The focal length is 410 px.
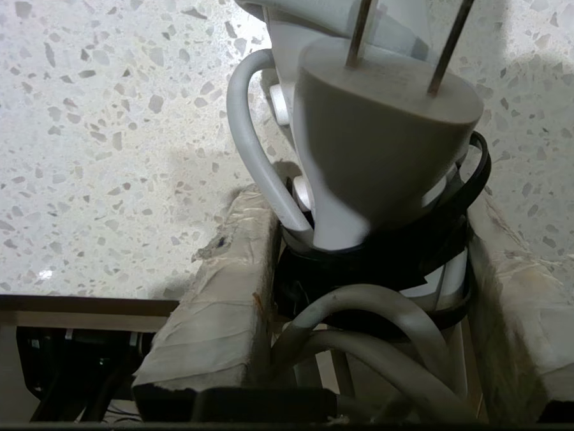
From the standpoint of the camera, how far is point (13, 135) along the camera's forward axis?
5.52 inches

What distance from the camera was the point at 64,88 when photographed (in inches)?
5.25

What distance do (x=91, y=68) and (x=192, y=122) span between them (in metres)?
0.033

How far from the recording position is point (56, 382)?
3.456 ft

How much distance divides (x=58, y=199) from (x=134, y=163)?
3.0 centimetres

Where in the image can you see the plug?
(380, 138)

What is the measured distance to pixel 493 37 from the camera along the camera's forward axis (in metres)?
0.115

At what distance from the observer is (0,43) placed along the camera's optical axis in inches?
5.11

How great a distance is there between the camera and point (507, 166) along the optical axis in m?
0.130

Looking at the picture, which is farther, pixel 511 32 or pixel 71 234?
pixel 71 234

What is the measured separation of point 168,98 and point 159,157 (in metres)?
0.019

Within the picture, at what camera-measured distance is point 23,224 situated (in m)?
0.152

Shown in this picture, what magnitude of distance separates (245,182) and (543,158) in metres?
0.100

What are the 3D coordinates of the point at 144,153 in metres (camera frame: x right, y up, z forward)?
(-0.046, 0.020, 0.140)

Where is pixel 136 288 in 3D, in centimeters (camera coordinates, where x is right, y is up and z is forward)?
(-5.5, -2.7, 15.9)

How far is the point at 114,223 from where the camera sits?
0.491 ft

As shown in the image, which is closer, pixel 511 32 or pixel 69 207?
pixel 511 32
